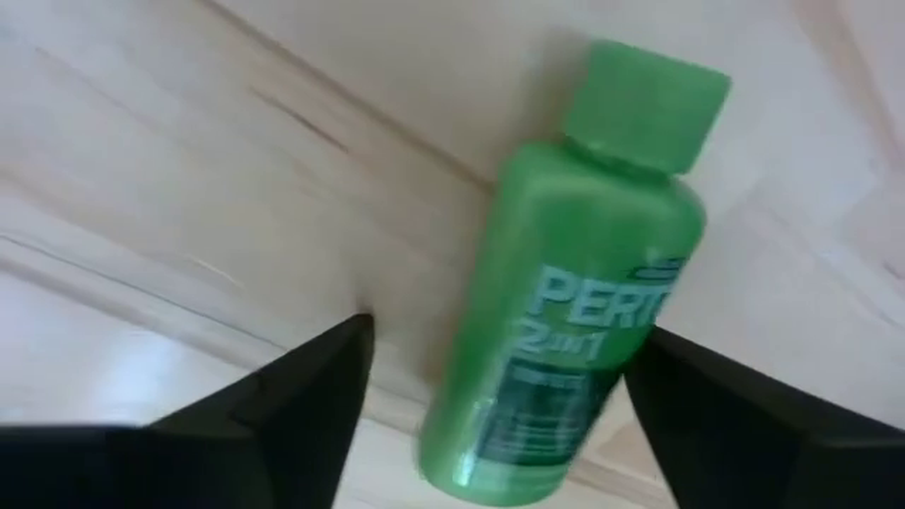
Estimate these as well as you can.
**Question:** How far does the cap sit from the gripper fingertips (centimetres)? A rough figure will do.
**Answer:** Approximately 6 cm.

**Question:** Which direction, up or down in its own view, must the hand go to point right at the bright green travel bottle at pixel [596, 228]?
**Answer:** Up.

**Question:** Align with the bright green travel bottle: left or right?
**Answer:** Right.

